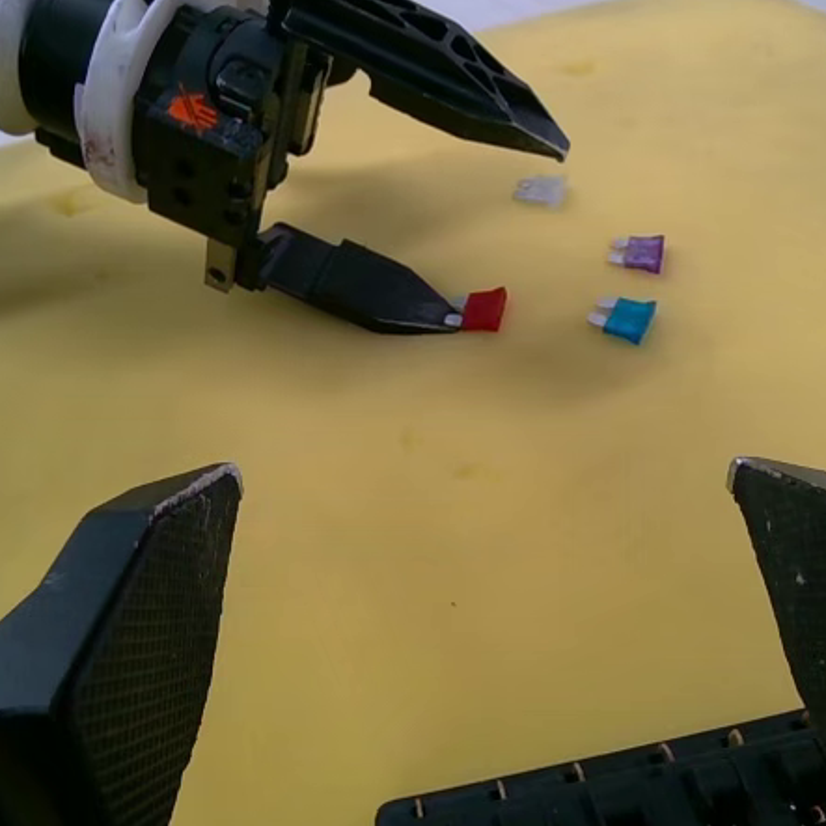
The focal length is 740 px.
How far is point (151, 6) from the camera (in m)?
0.186
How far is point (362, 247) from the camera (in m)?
0.256
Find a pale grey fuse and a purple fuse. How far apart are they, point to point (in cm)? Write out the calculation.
Pale grey fuse: at (541, 189), depth ≈ 29.5 cm
Purple fuse: at (636, 252), depth ≈ 26.0 cm
Difference across the image ≈ 4.4 cm
Depth difference = 29.5 - 26.0 = 3.5 cm
Straight-line distance = √(difference across the image² + depth difference²) = √(4.4² + 3.5²) = 5.6 cm
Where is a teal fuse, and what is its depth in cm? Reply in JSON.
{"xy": [629, 321], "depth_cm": 23.3}
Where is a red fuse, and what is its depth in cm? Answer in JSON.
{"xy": [485, 308], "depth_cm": 24.0}
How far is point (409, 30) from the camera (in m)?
0.177
